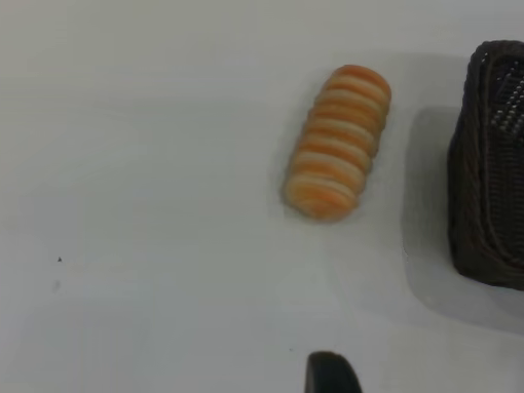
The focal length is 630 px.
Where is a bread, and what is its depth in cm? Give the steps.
Position in the image: (337, 143)
Opposite edges: (302, 128), (375, 157)
Apparent size = √((375 − 302)² + (157 − 128)²) = 79 px
Real size ≈ 6.4 cm
Distance = focal length × real size ÷ apparent size = 630 × 6.4 ÷ 79 = 51.0 cm
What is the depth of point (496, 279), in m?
0.488
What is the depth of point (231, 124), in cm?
55.2
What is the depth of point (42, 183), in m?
0.517
